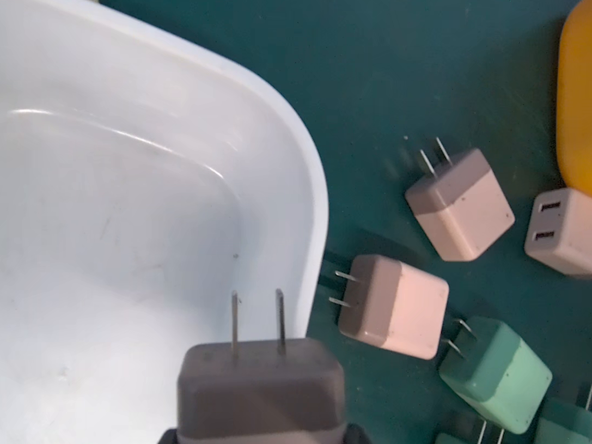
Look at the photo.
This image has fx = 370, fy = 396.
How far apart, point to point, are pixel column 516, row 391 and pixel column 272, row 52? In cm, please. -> approx. 21.0 centimeters
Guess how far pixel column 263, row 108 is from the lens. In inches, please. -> approx. 5.1 inches
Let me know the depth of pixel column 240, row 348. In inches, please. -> approx. 3.6 inches
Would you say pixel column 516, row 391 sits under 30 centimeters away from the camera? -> yes
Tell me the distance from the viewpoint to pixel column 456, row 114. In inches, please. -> approx. 9.0 inches
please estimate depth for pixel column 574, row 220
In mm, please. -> approx. 222 millimeters
